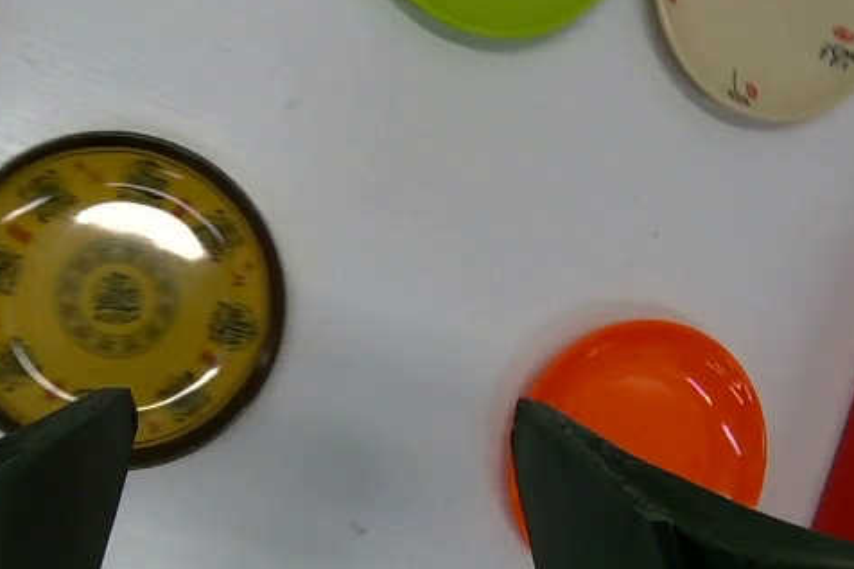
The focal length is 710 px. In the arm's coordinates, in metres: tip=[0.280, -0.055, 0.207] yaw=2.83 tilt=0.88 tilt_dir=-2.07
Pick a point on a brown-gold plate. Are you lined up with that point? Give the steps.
Brown-gold plate: at (112, 298)
Where the gripper would land if lowered straight down: (247, 355)
Error right in the picture ≈ -0.061 m
Error up in the picture ≈ 0.028 m
Picture right, in the arm's axes = (cos(yaw), sin(yaw)) = (cos(2.83), sin(2.83)) = (-0.952, 0.307)
Picture up, in the arm's axes = (-sin(yaw), cos(yaw)) = (-0.307, -0.952)
Move = error right * picture right + error up * picture up = -0.061 * (-0.952, 0.307) + 0.028 * (-0.307, -0.952) = (0.049, -0.045) m
Goal = tip + move = (0.280, -0.055) + (0.049, -0.045) = (0.329, -0.100) m
Distance to move = sqrt(0.049^2 + (-0.045)^2) = 0.067 m
Lined up (within 0.02 m)? 0.067 >= 0.02, so no
